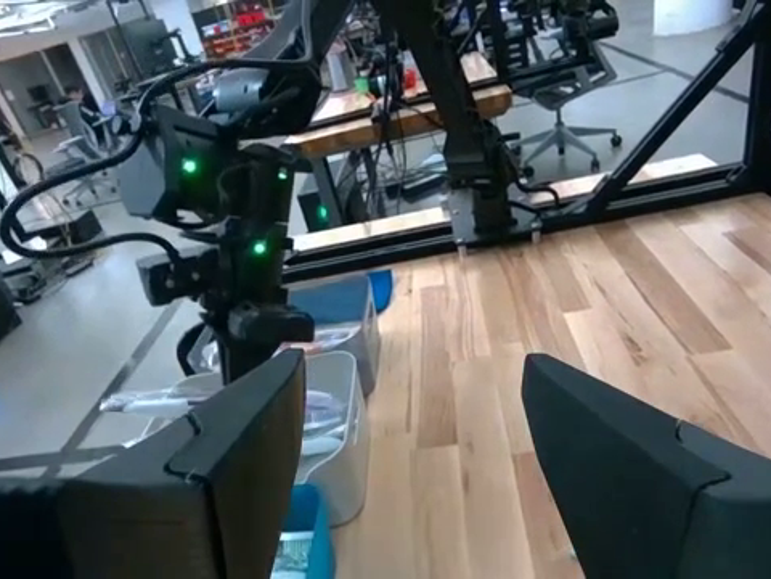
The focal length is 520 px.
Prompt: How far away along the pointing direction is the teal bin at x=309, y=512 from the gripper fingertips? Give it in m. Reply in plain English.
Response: Something like 0.213 m.

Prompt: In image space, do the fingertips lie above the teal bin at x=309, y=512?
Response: Yes.

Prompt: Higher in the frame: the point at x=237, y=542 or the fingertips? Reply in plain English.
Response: The fingertips are higher in the frame.

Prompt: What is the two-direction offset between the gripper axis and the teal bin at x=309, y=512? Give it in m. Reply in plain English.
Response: It's 0.058 m left and 0.231 m down in the gripper's frame.

